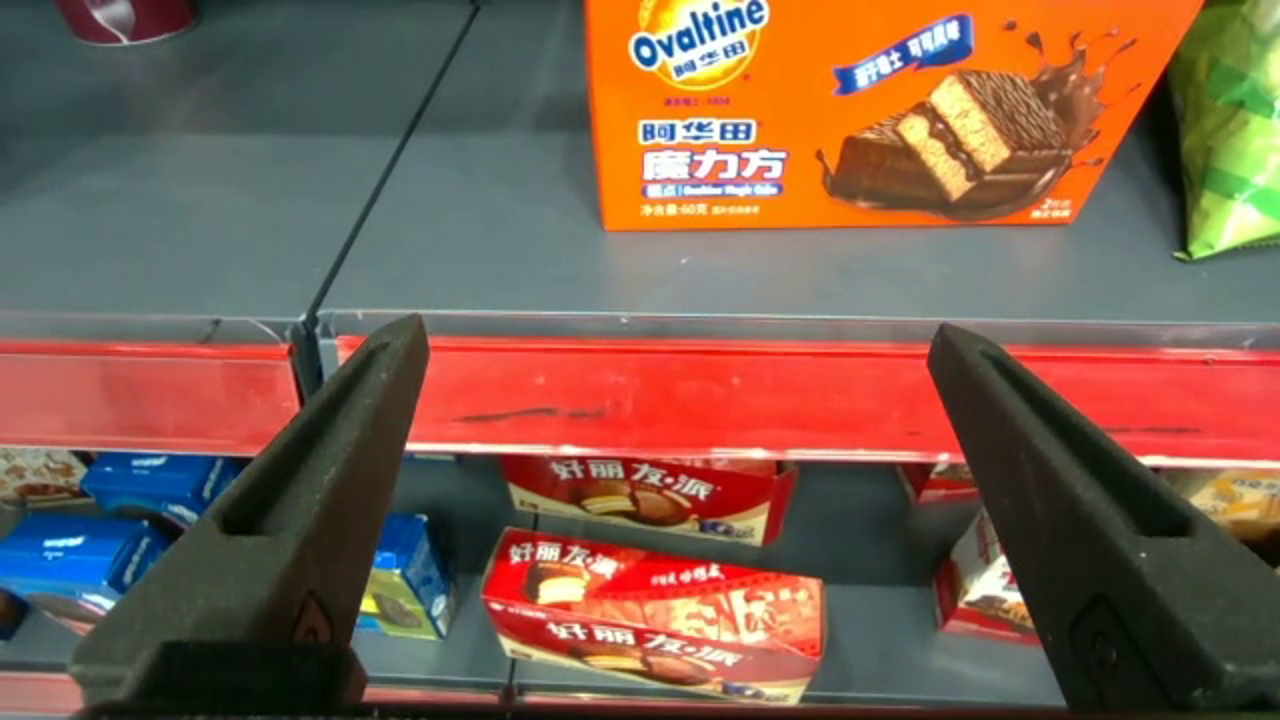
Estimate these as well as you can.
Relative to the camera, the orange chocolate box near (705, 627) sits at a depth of 46.1 cm.
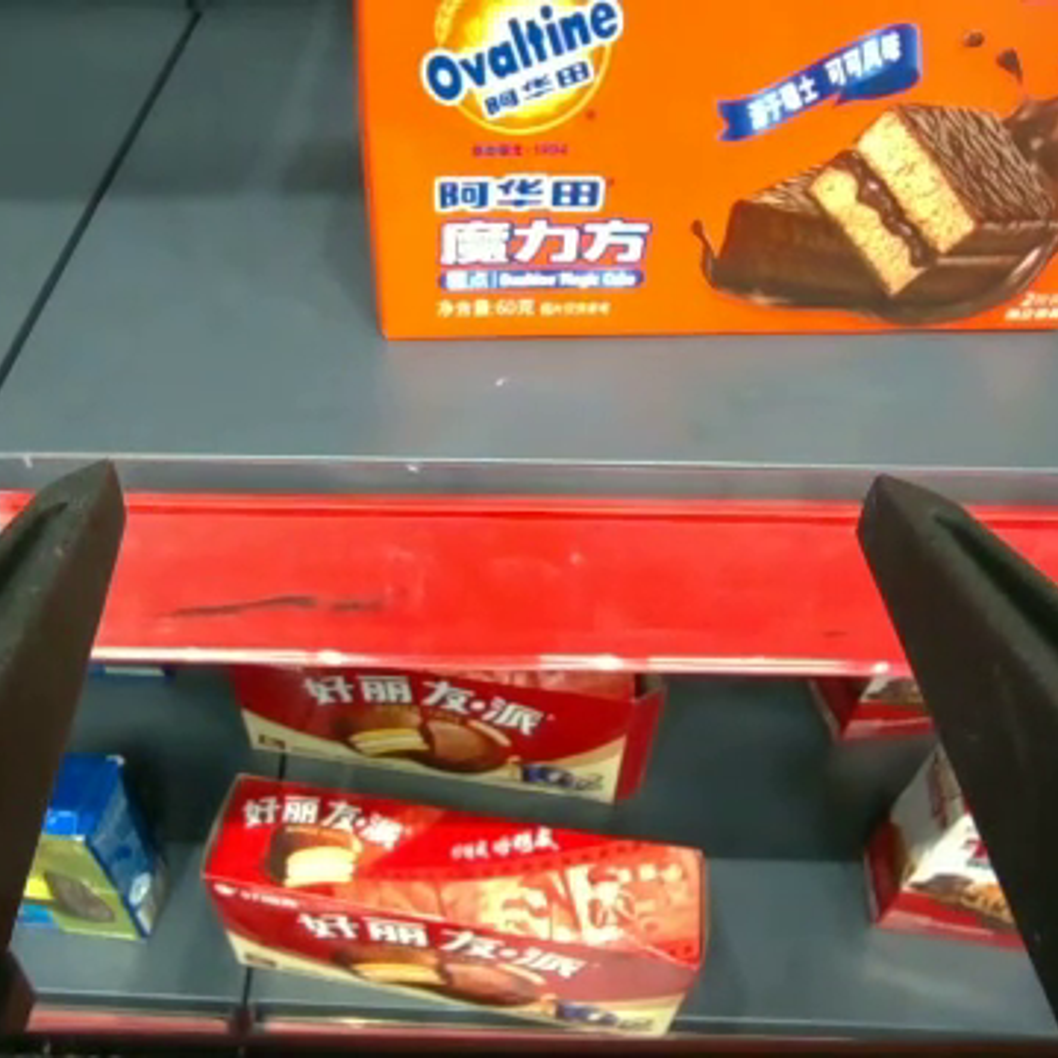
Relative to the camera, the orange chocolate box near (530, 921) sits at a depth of 46.1 cm.
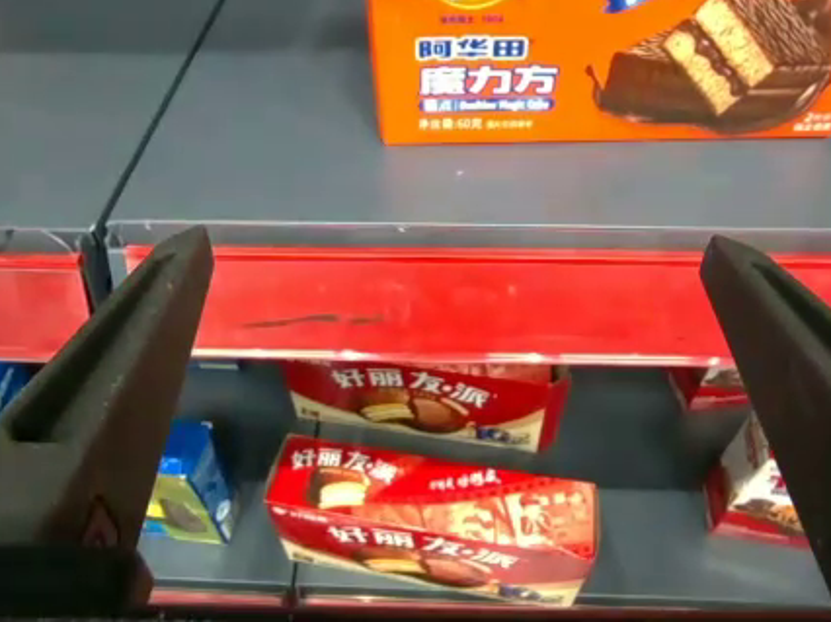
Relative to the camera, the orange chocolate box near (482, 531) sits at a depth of 46.3 cm.
